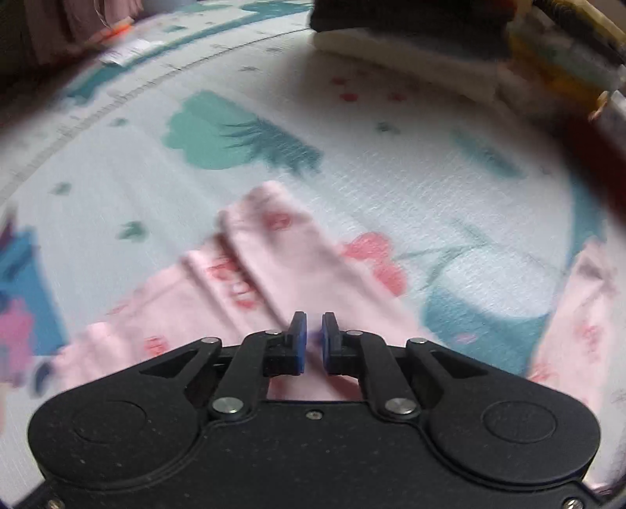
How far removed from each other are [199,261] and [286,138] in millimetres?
143

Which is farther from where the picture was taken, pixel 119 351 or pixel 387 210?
pixel 387 210

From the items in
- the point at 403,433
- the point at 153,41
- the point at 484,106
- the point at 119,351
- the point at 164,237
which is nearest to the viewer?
the point at 403,433

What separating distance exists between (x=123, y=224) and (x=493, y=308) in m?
0.292

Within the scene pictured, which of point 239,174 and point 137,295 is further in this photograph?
point 239,174

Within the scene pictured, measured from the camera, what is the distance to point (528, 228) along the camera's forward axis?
0.221 meters

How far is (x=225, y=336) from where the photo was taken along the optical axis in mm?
161

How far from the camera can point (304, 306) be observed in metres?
0.170

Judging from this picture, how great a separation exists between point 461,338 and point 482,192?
5.86 inches

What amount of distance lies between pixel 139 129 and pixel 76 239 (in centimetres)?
15.1

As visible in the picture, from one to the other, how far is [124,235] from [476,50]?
44.5 cm

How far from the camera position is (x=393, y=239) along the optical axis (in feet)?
0.670

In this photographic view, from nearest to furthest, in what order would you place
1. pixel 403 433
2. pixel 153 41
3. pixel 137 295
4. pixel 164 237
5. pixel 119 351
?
pixel 403 433
pixel 119 351
pixel 137 295
pixel 164 237
pixel 153 41

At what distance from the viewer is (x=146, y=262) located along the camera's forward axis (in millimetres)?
183

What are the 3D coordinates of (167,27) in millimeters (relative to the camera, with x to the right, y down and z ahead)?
(-382, -592, 511)

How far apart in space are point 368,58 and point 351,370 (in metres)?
0.422

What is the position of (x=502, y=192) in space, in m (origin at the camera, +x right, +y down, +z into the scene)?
(0.190, -0.062, 0.243)

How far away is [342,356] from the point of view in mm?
96

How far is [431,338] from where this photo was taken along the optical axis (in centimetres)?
16.7

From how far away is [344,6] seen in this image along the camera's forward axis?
25.9 cm

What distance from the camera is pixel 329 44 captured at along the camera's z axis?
358 millimetres

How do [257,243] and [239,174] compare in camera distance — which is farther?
[239,174]

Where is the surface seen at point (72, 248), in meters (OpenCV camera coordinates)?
(-0.205, -0.005, 0.185)
